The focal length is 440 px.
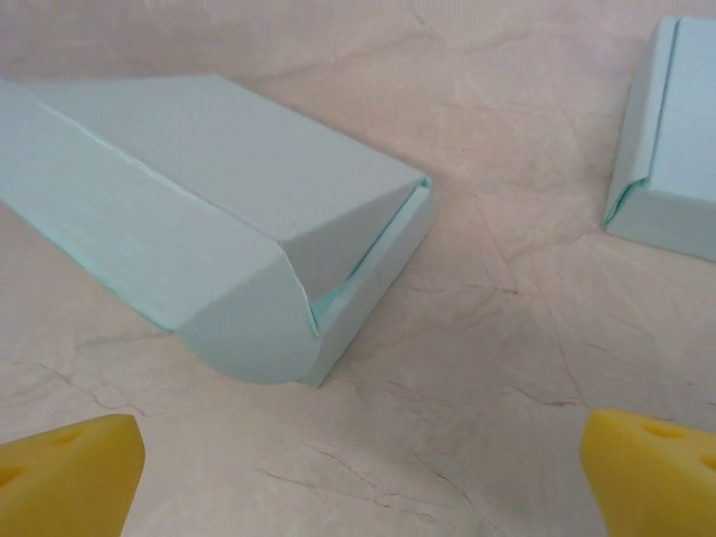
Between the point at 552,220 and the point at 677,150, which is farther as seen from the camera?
the point at 552,220

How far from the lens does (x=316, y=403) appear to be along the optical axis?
0.208 metres

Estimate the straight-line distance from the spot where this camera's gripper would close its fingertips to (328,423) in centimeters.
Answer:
11.7

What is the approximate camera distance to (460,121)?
0.259 metres

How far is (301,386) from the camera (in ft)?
0.696

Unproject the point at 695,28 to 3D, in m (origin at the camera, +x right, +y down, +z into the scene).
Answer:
(0.163, -0.115, 0.209)

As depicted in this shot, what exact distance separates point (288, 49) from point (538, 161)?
187 mm

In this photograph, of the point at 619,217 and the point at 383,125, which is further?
the point at 383,125

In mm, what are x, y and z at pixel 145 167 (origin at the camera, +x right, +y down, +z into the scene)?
(-67, -33, 142)

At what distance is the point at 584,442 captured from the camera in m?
0.093

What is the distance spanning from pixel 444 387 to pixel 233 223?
0.126m

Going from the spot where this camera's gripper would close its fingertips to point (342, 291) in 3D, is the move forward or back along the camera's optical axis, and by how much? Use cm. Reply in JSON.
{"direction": "forward", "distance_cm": 8.8}

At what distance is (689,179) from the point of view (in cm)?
18.0

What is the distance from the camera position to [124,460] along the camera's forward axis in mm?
88

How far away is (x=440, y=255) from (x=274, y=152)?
0.100m

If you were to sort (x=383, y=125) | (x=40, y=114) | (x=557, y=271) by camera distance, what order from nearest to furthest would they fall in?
(x=40, y=114)
(x=557, y=271)
(x=383, y=125)

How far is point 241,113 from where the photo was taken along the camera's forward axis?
21.1cm

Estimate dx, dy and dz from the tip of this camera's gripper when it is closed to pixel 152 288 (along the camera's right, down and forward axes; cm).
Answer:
(-5.8, -3.0, 3.0)

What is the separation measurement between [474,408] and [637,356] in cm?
7.6

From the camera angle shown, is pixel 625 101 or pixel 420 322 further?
pixel 625 101

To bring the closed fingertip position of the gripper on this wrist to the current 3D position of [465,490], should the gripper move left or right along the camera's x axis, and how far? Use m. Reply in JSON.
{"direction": "right", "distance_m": 0.046}

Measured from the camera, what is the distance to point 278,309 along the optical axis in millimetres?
128

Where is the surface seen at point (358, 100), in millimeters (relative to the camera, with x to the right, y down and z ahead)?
(4, -108, 278)

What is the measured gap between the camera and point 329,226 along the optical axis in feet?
0.481

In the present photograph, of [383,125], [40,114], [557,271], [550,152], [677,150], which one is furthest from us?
[383,125]

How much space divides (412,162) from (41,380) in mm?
236

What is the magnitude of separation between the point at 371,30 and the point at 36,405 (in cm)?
30.5
